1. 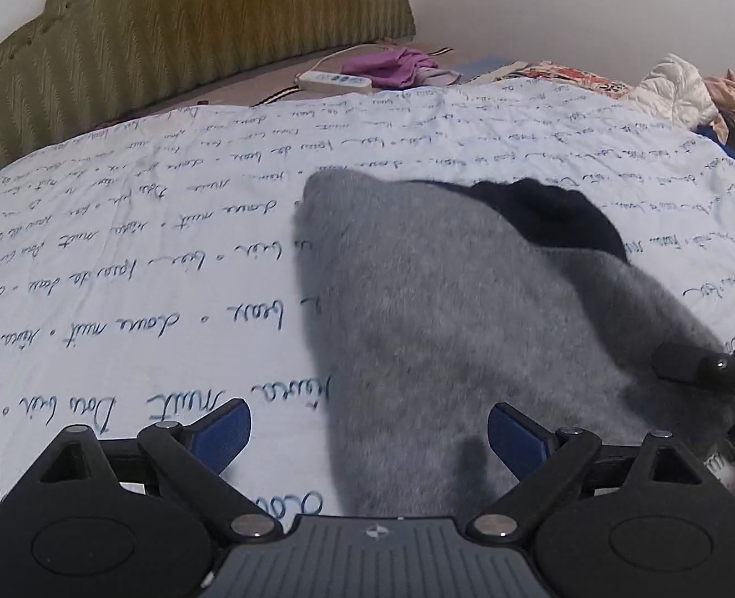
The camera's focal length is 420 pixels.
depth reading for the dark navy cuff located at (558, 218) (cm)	27.8
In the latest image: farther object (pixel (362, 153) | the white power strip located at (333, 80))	white power strip located at (333, 80)
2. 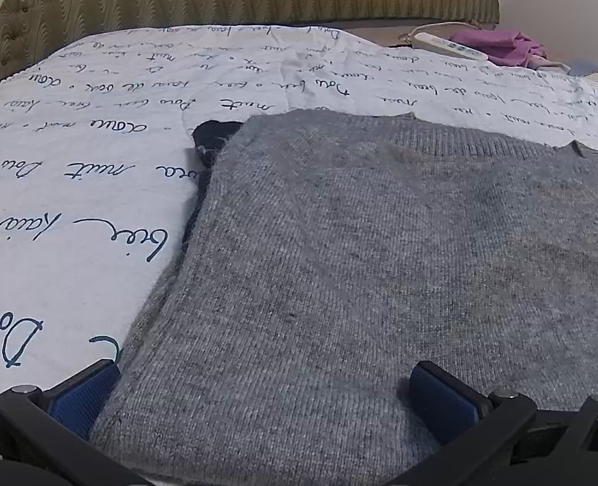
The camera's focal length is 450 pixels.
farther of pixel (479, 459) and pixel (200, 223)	pixel (200, 223)
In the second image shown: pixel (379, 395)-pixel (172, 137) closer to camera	pixel (379, 395)
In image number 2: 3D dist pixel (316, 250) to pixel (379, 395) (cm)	7.3
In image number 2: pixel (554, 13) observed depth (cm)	172.0
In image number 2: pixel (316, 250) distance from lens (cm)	19.1
